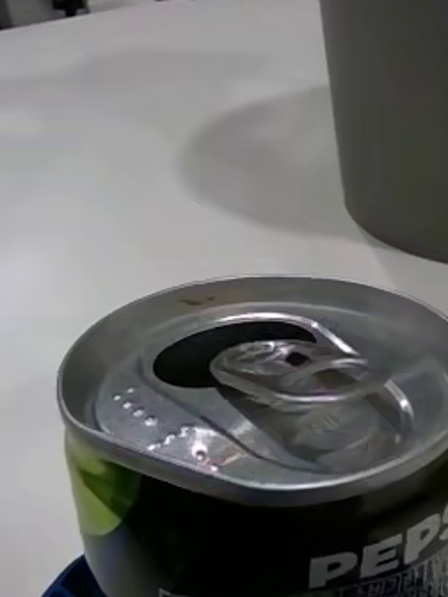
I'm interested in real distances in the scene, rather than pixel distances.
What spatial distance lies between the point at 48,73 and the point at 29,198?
26.2cm

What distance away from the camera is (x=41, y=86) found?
1.924ft

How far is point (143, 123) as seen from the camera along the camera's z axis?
485 mm

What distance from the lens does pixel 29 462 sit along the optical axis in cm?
22.3

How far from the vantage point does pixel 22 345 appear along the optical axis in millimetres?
278

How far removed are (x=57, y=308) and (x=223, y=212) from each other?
10.4cm

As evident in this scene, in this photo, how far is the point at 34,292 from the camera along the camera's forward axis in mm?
312

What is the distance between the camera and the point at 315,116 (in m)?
0.461

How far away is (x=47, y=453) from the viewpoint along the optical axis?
0.740 feet

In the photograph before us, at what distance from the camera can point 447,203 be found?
0.282 metres

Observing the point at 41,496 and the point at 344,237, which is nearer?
the point at 41,496

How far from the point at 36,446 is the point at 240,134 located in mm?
279

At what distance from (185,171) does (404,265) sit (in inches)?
6.31

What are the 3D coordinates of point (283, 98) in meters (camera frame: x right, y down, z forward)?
(0.043, -0.142, 0.499)

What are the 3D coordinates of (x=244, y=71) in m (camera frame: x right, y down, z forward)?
(0.017, -0.180, 0.562)

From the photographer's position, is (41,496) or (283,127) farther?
(283,127)

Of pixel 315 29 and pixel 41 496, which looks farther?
pixel 315 29
